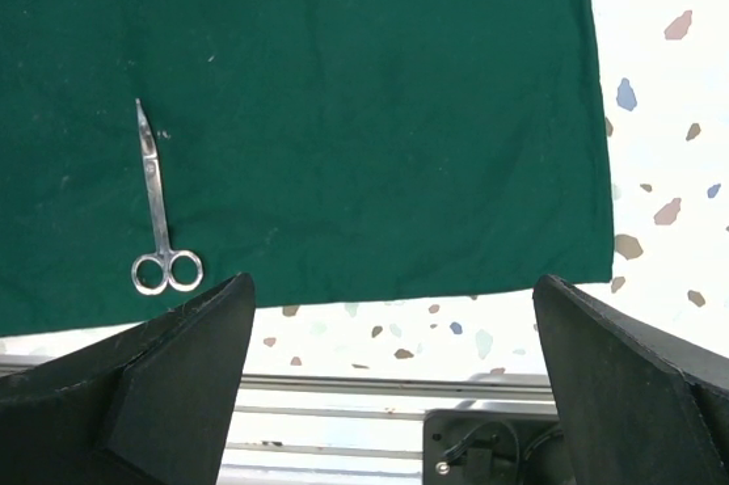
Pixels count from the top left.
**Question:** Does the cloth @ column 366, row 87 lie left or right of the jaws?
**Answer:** Left, judging by the image.

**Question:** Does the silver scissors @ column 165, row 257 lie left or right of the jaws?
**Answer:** Left, judging by the image.

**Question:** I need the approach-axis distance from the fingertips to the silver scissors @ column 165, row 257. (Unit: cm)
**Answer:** 14 centimeters or so.

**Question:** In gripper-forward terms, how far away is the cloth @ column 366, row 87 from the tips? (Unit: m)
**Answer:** 0.21 meters ahead.

